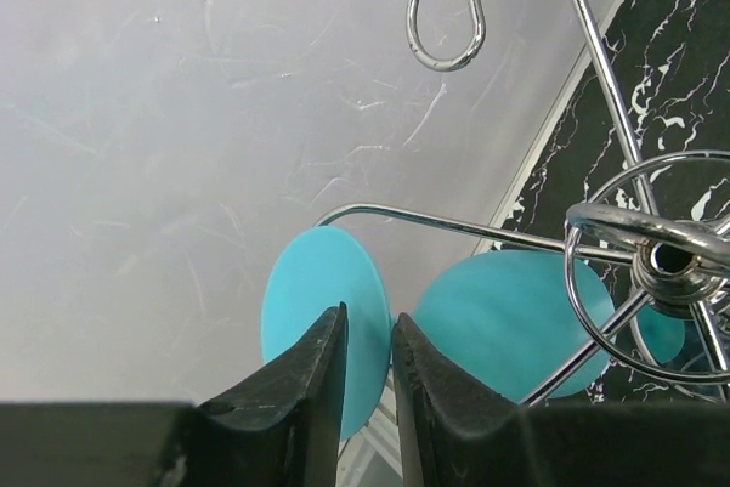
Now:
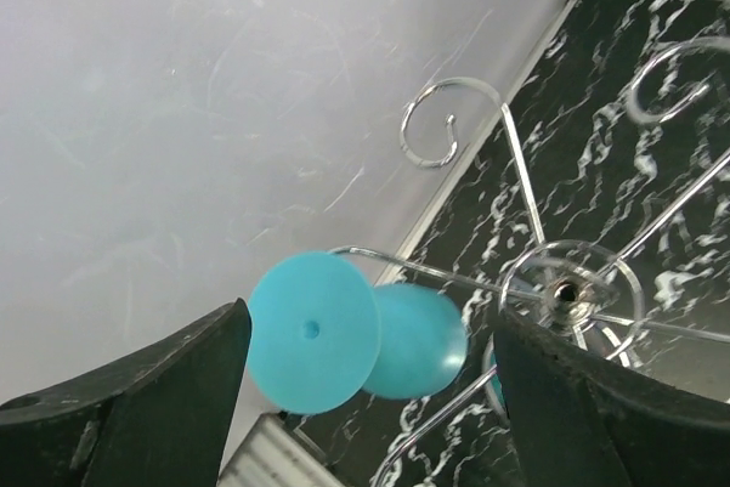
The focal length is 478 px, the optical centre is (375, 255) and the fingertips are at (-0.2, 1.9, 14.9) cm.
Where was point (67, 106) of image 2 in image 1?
[47, 88]
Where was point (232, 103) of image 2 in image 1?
[244, 41]
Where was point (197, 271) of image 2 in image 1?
[263, 237]
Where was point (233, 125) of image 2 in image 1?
[254, 67]
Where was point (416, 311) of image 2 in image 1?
[501, 277]
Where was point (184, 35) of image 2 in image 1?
out of view
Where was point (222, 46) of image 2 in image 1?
out of view
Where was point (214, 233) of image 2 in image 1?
[270, 194]
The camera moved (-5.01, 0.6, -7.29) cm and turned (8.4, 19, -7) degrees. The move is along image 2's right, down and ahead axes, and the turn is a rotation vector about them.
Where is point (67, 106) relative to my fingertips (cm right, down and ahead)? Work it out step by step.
Same point in image 1: (47, 88)
Lens distortion: small
Without the rotation = (47, 88) rotated by (-8.4, -19, 7) degrees = (-206, 59)
Shift in x = -206 - 67 = -273 px
Pixels from centre = -206 - 375 = -581 px
Depth = (focal length * move right - pixels from centre * move ahead) / shift = (478 * (-5.01) - (-581) * (-7.29)) / (-273) = (-2394.78 - 4235.49) / (-273) = -6630.27 / (-273) = 24.3 cm
Right of the camera: about -15.9 cm
Down from the camera: about -7.7 cm
From the fingertips = (right, down, depth) - fingertips = (-15.9, -7.7, 24.3) - (-0.2, 1.9, 14.9) = (-15.7, -9.6, 9.4) cm
Would closing now pinch that exact spot? no
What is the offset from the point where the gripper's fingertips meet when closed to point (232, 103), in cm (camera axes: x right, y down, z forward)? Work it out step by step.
Same point in image 1: (244, 41)
Lens distortion: small
Without the rotation = (244, 41) rotated by (-8.4, -19, 7) degrees = (91, 70)
Shift in x = 91 - 232 = -141 px
Pixels from centre = 91 - 375 = -284 px
Depth = (focal length * move right - pixels from centre * move ahead) / shift = (478 * (-5.01) - (-284) * (-7.29)) / (-141) = (-2394.78 - 2070.36) / (-141) = -4465.14 / (-141) = 31.7 cm
Right of the camera = (x - centre x) * depth / focal length = (232 - 375) * 31.7 / 478 = -9.5 cm
Down from the camera = (y - centre y) * depth / focal length = (103 - 255) * 31.7 / 478 = -10.1 cm
From the fingertips = (right, down, depth) - fingertips = (-9.5, -10.1, 31.7) - (-0.2, 1.9, 14.9) = (-9.3, -12.0, 16.8) cm
Would closing now pinch that exact spot? no
